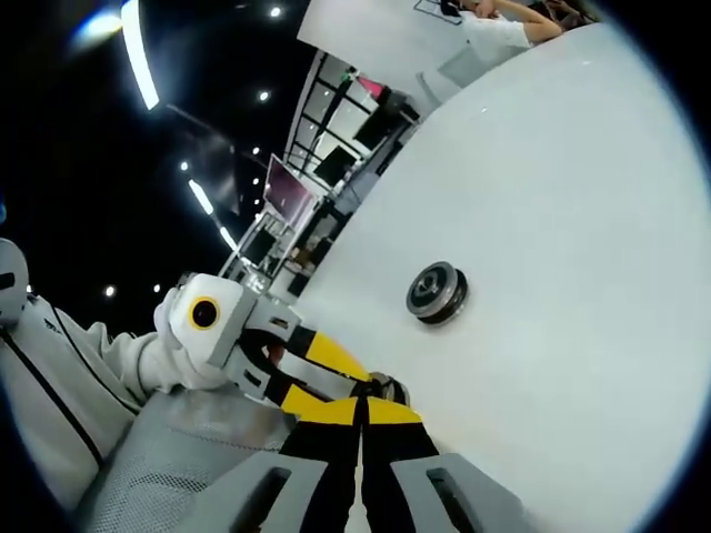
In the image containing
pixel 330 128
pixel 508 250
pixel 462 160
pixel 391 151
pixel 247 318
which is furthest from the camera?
pixel 330 128

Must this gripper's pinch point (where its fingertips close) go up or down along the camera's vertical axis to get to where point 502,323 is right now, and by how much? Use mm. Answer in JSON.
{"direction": "up", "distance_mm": 40}

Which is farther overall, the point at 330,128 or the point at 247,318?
the point at 330,128

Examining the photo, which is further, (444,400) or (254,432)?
(254,432)

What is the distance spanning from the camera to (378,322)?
21.5cm

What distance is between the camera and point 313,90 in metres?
2.803

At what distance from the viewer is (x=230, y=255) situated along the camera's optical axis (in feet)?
16.399

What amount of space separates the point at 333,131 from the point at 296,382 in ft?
14.487

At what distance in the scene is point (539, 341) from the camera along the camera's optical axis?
0.265ft

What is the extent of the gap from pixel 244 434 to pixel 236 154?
0.696 m

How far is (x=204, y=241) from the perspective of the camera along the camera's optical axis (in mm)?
3869

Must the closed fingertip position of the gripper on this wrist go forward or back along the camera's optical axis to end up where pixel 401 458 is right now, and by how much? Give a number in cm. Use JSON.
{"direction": "back", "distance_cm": 6.9}

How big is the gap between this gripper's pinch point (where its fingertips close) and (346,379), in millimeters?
80

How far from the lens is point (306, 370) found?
0.291 metres

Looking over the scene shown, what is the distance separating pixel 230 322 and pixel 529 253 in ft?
0.730

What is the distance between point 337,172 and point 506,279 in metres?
2.795

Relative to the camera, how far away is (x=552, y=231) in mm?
101

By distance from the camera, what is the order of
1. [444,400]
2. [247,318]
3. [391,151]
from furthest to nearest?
[391,151] → [247,318] → [444,400]

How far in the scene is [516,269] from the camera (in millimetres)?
115

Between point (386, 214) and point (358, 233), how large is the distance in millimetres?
109

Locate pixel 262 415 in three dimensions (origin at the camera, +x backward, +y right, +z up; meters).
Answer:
(-0.295, -0.146, -0.203)

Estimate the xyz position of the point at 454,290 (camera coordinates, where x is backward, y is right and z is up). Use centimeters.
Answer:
(-13.2, 5.8, -0.5)

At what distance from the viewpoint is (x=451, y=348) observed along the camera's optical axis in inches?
4.96

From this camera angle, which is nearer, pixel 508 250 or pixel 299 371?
pixel 508 250

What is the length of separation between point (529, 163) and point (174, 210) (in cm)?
378.7

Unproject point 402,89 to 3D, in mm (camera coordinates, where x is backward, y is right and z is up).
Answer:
(-1709, 436, 1905)

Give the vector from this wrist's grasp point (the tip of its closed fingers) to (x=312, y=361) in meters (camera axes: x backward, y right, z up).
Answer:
(-0.025, -0.035, 0.008)
